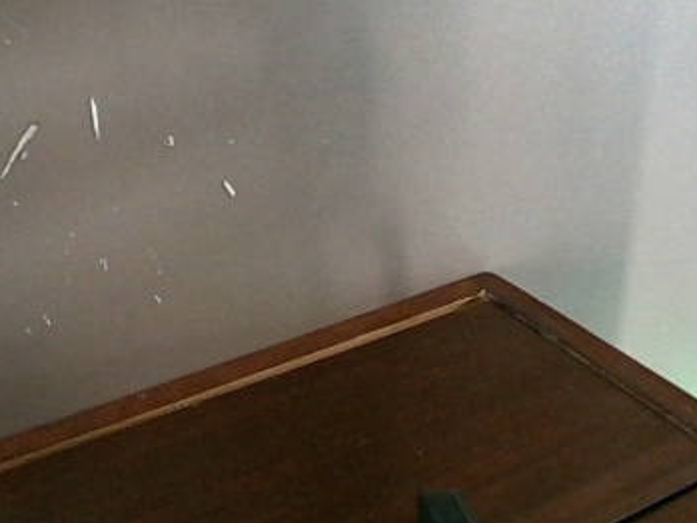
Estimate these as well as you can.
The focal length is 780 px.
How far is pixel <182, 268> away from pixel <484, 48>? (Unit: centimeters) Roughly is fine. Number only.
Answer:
13
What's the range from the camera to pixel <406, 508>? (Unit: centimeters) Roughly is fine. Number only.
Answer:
21
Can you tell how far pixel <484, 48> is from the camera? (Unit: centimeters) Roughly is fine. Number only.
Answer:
27
